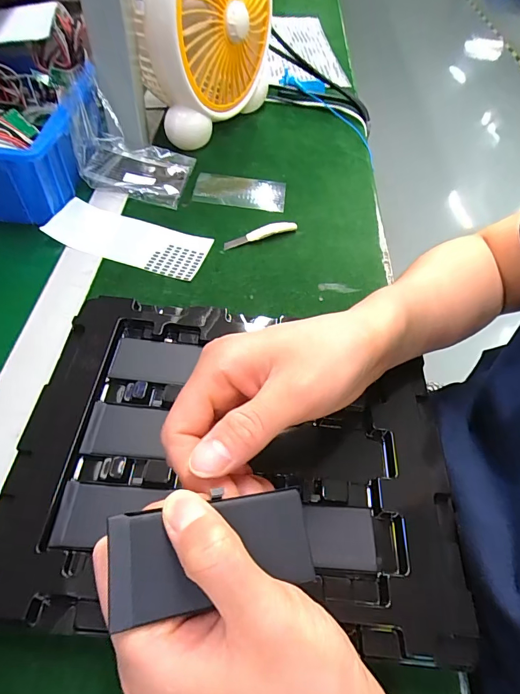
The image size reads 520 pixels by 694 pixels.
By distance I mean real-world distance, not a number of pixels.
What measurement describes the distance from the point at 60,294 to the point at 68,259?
0.148ft

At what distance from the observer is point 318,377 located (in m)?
0.185

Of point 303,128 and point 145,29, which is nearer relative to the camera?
point 145,29

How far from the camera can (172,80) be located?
458 mm

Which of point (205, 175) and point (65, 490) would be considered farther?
point (205, 175)

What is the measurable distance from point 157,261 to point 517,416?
1.098 ft

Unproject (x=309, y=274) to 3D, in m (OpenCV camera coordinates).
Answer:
(0.051, -0.074, 0.416)

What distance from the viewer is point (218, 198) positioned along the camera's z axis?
476 mm

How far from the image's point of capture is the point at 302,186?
1.652ft

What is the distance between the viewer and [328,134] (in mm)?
578

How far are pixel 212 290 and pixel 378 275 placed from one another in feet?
0.568

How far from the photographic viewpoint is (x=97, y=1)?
388 mm

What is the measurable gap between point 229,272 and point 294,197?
15.2 cm

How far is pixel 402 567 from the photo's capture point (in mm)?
232

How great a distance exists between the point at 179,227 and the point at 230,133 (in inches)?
7.98

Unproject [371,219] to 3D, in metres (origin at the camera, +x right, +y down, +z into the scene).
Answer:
(0.132, -0.150, 0.477)

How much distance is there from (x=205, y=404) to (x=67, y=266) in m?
0.289

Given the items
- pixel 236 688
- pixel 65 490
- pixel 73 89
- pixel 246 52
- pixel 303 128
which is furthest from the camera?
pixel 303 128

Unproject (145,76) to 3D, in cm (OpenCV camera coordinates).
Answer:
(-13.5, -31.7, 47.4)

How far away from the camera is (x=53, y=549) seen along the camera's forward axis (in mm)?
224

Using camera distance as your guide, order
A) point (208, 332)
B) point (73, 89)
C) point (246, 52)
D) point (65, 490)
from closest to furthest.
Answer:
point (65, 490)
point (208, 332)
point (73, 89)
point (246, 52)

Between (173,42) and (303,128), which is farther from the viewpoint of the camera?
(303,128)

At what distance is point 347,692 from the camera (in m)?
0.138
